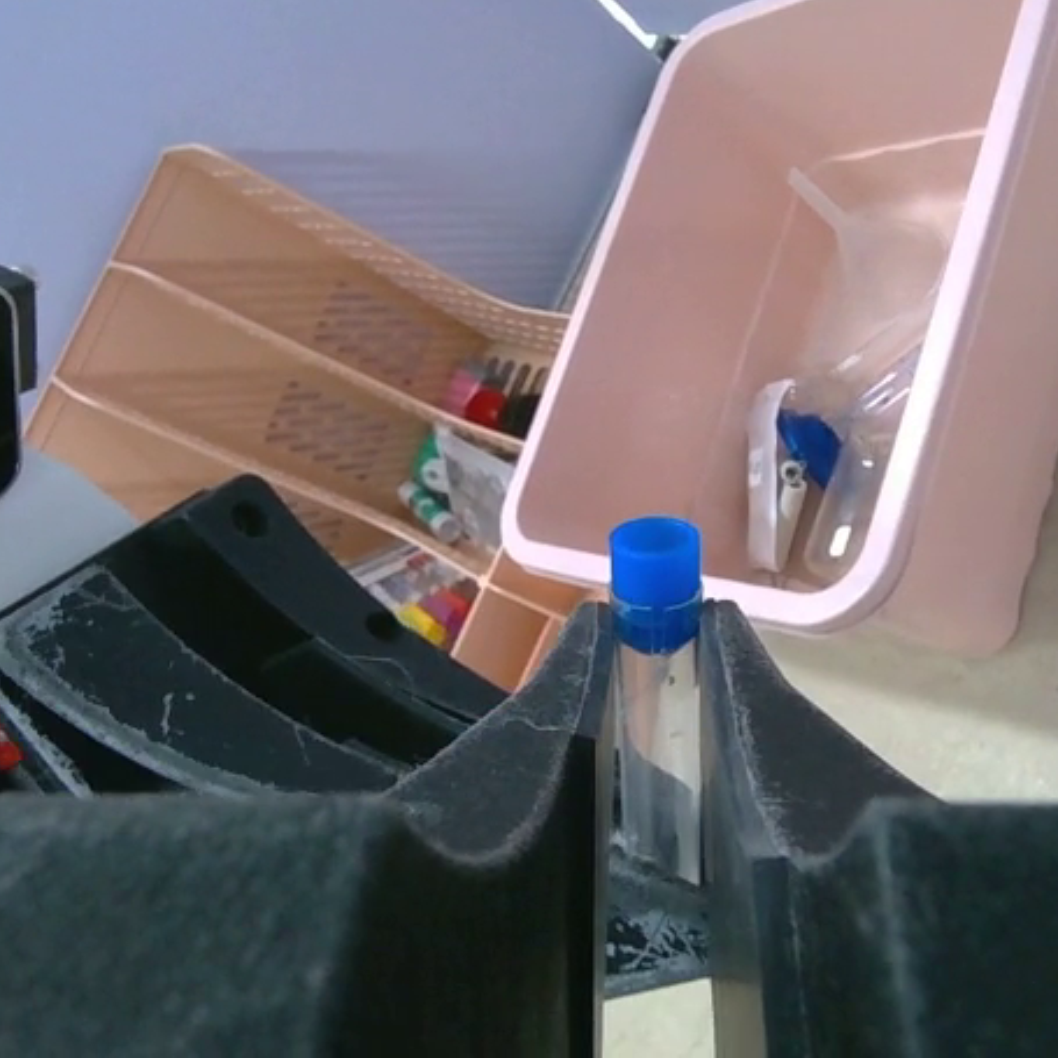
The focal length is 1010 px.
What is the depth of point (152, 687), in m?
0.156
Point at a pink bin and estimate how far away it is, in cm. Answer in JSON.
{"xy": [894, 80], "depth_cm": 47.5}
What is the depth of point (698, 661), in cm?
13.9
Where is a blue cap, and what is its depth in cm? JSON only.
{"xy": [654, 545], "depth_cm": 13.7}
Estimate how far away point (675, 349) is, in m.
0.521
